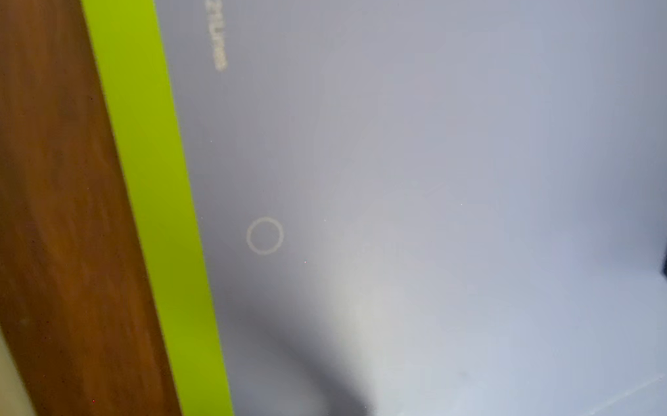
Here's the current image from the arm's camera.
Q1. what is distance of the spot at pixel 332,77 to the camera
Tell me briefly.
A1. The distance between the lens and the spot at pixel 332,77 is 7.7 cm.

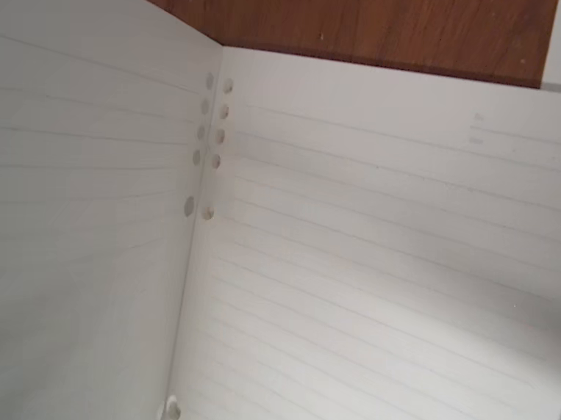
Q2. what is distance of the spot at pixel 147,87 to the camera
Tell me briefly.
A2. The distance between the lens and the spot at pixel 147,87 is 17.1 cm.

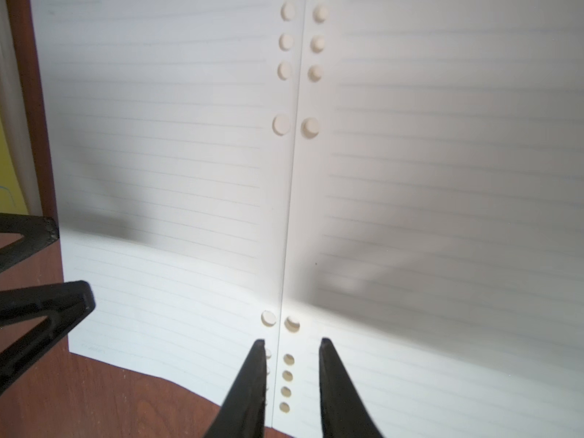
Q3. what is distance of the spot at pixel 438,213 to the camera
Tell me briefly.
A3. The distance between the lens and the spot at pixel 438,213 is 9.2 cm.

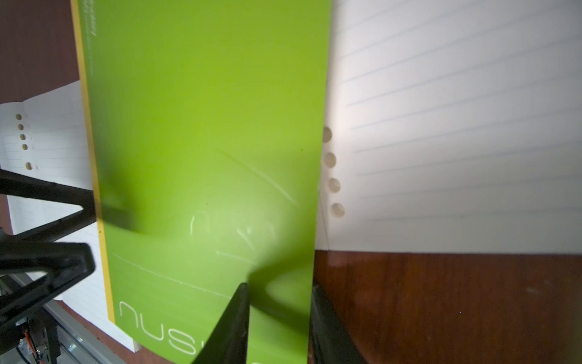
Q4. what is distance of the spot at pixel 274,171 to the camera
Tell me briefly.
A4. The distance between the lens and the spot at pixel 274,171 is 8.3 cm.

